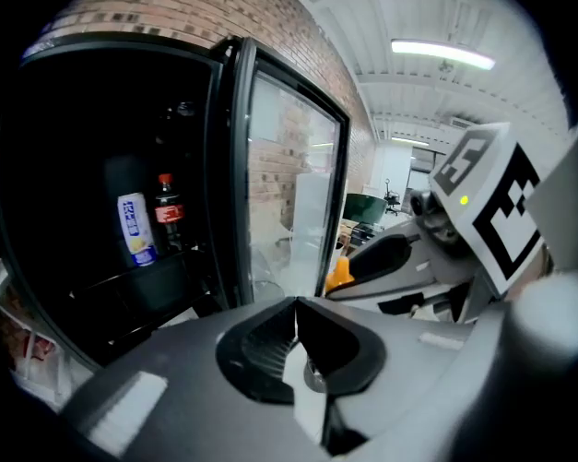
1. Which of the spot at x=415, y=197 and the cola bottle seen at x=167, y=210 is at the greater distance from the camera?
The cola bottle seen at x=167, y=210.
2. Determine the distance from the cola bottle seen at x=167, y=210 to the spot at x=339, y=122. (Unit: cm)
48.5 cm.
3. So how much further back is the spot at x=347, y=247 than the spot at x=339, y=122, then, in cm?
100.4 cm.
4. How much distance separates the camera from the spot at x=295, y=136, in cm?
26.5 cm.
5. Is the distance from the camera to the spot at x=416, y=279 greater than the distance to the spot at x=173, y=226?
No.
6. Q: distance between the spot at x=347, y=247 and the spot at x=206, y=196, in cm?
136.0 cm.
